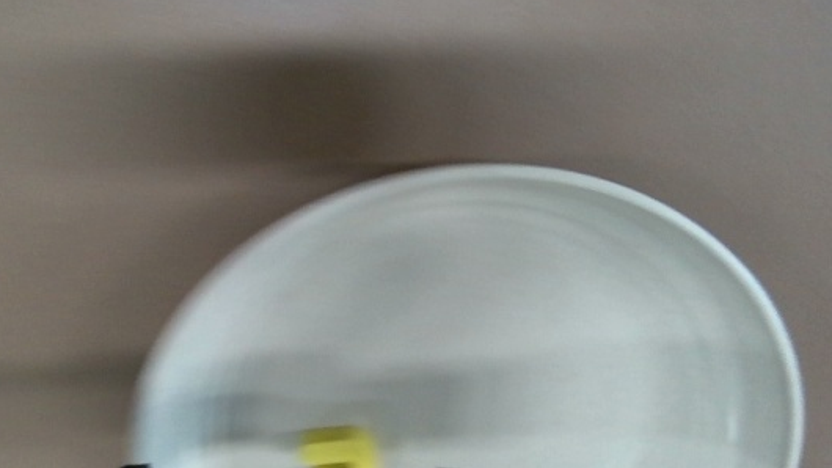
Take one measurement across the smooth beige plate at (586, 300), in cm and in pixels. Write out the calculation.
Physical size ≈ 18.8 cm
Edges: (134, 439), (797, 363)
Size in the image = √((797 - 134)² + (439 - 363)²) = 667 px
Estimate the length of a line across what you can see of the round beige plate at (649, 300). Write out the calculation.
Physical size ≈ 18.8 cm
Edges: (134, 439), (797, 363)
Size in the image = √((797 - 134)² + (439 - 363)²) = 667 px
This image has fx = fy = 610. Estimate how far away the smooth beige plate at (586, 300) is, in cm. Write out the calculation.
Distance from the camera = focal length × physical size / size in the image = 610 × 18.8 / 667 = 17.2 cm
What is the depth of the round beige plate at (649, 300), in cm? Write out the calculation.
Distance from the camera = focal length × physical size / size in the image = 610 × 18.8 / 667 = 17.2 cm
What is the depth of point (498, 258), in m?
0.18
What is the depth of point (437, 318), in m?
0.19
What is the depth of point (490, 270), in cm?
18.0
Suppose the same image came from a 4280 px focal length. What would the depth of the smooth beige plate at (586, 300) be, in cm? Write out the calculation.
Distance from the camera = focal length × physical size / size in the image = 4280 × 18.8 / 667 = 120.6 cm
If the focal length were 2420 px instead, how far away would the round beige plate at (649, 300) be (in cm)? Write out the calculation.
Distance from the camera = focal length × physical size / size in the image = 2420 × 18.8 / 667 = 68.2 cm
